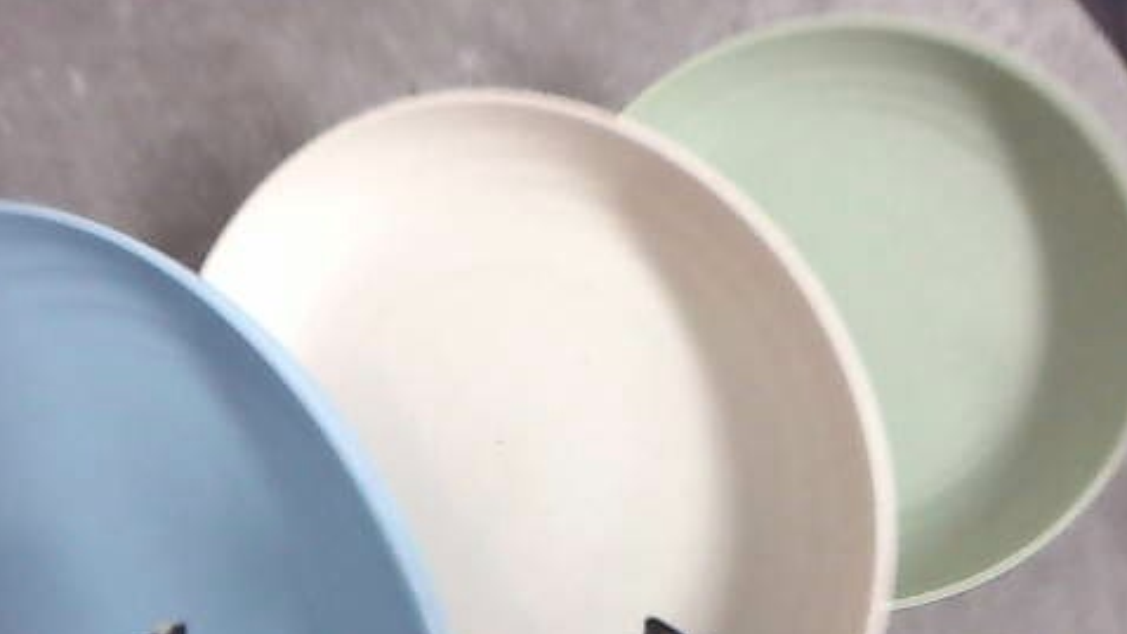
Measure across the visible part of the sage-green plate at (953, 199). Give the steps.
Actual span ≈ 17.8 cm
Edges: (810, 23), (1079, 512)
Span in the image = sqrt((1079 - 810)^2 + (512 - 23)^2) = 558 px
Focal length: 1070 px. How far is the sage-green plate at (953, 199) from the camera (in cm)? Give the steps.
Distance = focal length * actual span / span in the image = 1070 * 17.8 / 558 = 34.1 cm
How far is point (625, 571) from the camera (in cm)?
27.3
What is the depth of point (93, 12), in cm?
41.9
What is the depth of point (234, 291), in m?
0.297
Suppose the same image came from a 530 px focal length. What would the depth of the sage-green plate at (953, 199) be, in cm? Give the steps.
Distance = focal length * actual span / span in the image = 530 * 17.8 / 558 = 16.9 cm
